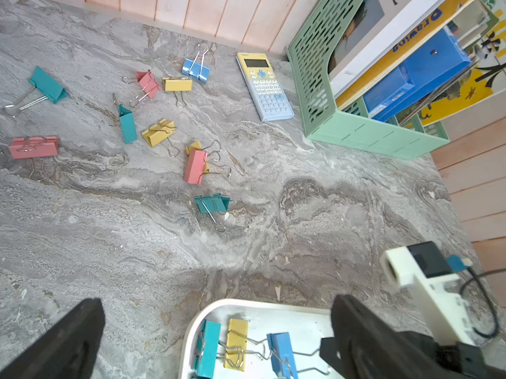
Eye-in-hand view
How far does the hand need to go straight ahead to be even with the pink clip at 36,146?
23.3cm.
Determine whether the gripper is lined up with the yellow clip at 162,129 to a tolerance of 4cm. Answer yes or no.
No.
Is the calculator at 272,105 right of the gripper or left of it?
Right.
How far away is the teal binder clip at 53,92 from the hand's fingertips?
39.5cm.
left or right of the gripper, the pink clip at 36,146?
Left.
